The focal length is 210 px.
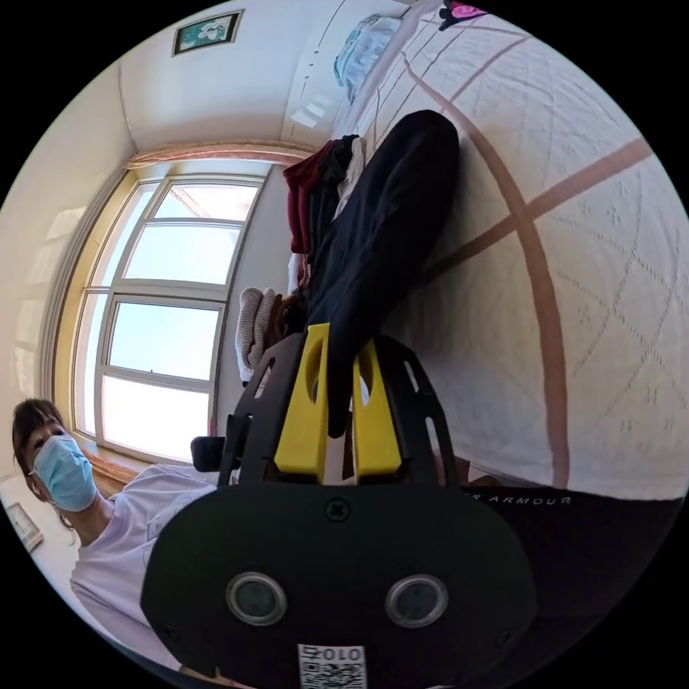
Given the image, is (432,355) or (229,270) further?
(229,270)

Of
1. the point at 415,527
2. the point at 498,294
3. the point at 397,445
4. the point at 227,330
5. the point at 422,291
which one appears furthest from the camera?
the point at 227,330

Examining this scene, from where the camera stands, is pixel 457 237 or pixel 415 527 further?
pixel 457 237

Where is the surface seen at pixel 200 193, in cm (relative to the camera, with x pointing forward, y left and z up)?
(135.4, 133.1, 142.3)

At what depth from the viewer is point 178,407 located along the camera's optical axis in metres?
1.144

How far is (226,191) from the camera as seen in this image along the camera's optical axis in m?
1.427

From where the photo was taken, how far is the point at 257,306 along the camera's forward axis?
57.3cm

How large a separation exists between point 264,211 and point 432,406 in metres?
1.761

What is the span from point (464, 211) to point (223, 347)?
132.5cm

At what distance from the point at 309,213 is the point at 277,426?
0.459m

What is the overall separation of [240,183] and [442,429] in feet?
7.523

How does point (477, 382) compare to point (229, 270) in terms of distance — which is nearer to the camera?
point (477, 382)

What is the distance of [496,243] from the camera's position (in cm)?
9.2

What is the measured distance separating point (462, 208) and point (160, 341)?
1752 mm

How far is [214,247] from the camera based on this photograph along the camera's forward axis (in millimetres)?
1327

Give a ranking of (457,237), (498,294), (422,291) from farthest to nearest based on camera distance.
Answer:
(422,291), (457,237), (498,294)

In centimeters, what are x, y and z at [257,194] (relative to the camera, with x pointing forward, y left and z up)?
(135.9, 70.1, 123.2)

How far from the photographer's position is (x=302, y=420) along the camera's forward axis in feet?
0.229

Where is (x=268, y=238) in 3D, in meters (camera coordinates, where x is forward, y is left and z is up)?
(1.307, 0.530, 0.753)

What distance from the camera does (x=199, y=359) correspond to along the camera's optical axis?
123.9 centimetres

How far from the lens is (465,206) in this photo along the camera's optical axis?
110 mm

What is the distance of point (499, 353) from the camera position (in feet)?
0.307

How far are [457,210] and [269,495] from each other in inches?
7.15
